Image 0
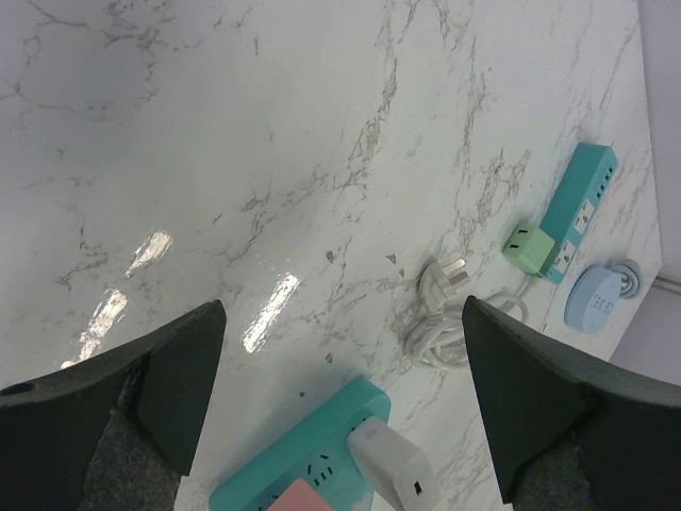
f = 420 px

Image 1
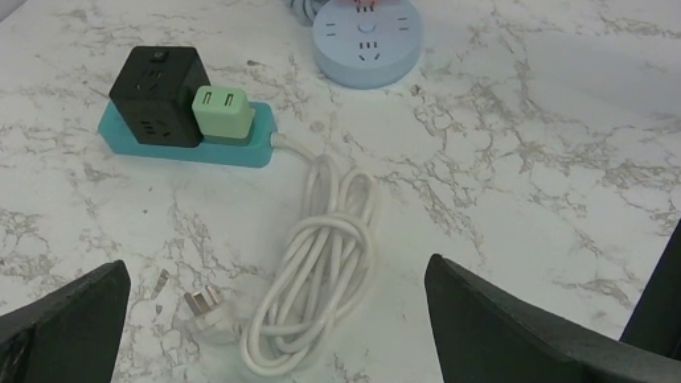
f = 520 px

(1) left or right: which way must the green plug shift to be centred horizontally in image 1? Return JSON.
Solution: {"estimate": "right"}
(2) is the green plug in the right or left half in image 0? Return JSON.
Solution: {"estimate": "right"}
